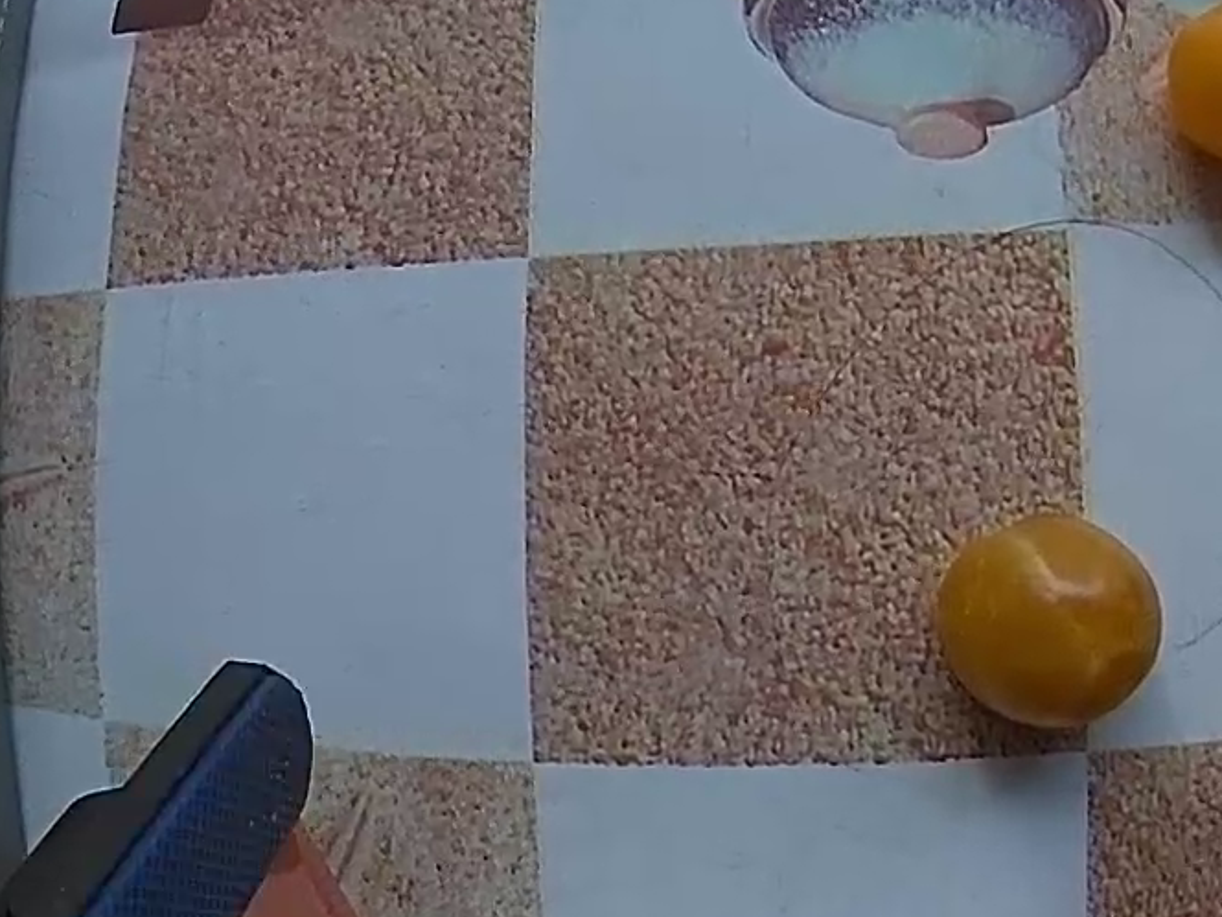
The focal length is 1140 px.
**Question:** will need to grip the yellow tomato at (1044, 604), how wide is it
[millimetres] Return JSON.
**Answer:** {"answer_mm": 23}

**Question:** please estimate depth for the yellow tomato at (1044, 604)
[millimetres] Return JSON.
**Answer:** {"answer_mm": 110}

